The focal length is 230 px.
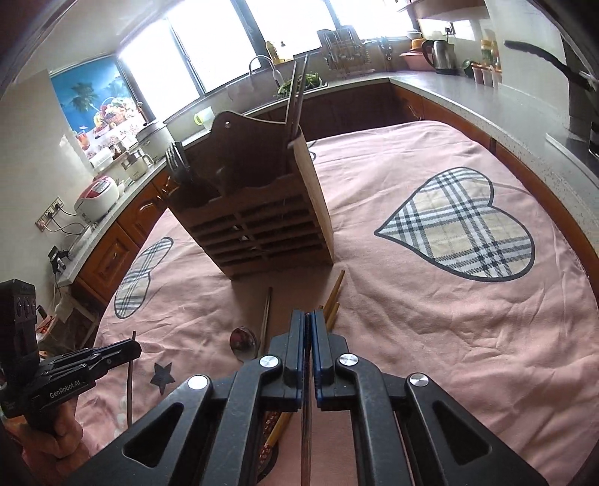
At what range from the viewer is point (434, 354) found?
0.150 m

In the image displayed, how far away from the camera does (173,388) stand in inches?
7.90

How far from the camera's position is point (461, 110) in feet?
1.191

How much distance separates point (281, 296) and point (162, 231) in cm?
41.6

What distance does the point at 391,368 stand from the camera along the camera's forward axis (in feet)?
0.514

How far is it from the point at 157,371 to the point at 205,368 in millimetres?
84

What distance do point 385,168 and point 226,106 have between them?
5.844 ft

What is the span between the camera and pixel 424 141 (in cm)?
37.3

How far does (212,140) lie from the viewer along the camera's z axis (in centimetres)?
21.5

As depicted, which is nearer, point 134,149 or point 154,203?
point 154,203

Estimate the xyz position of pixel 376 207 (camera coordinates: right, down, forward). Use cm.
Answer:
(9.7, -6.6, 29.3)

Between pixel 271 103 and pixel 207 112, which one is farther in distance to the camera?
pixel 207 112

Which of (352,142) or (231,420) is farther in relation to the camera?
(352,142)

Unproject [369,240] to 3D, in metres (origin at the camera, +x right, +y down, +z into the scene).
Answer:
(0.075, -0.018, 0.259)

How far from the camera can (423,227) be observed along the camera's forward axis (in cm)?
24.1

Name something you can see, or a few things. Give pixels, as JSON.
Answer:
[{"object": "kettle", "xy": [438, 56]}, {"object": "rice cooker", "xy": [99, 196]}]

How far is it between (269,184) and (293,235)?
61mm

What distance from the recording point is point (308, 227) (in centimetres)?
22.1
